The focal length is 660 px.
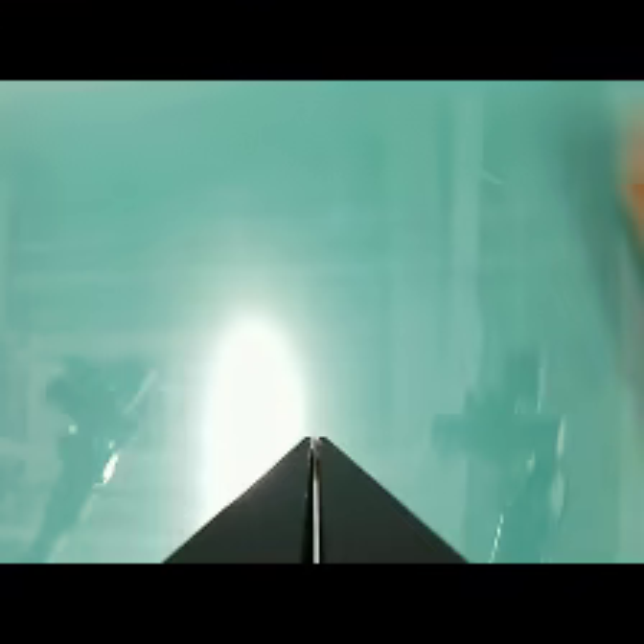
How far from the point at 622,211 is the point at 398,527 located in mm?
341

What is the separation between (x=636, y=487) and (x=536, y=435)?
5.9 cm

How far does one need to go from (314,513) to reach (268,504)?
2.9cm

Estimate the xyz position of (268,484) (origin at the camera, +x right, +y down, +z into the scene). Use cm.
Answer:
(-0.2, 2.6, 13.5)

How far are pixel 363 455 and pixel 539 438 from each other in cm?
10.5

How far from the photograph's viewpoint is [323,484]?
13.8 centimetres

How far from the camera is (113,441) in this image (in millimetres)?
464

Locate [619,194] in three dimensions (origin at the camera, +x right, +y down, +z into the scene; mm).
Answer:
(196, -95, 382)

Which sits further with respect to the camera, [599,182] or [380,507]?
[599,182]

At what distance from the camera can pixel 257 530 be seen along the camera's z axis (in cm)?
11.4

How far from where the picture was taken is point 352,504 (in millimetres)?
124

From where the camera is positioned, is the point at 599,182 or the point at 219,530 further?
the point at 599,182

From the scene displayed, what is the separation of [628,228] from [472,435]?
5.85 inches

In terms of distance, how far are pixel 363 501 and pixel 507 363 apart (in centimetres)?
29.9

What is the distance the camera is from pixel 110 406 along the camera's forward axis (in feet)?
1.529

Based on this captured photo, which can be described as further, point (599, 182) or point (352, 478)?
point (599, 182)

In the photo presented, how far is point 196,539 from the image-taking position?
112 mm

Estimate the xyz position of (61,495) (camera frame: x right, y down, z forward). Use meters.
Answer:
(-0.156, 0.099, 0.472)

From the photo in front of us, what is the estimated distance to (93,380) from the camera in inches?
18.52

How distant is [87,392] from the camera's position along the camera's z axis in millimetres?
471

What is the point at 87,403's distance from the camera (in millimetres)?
470
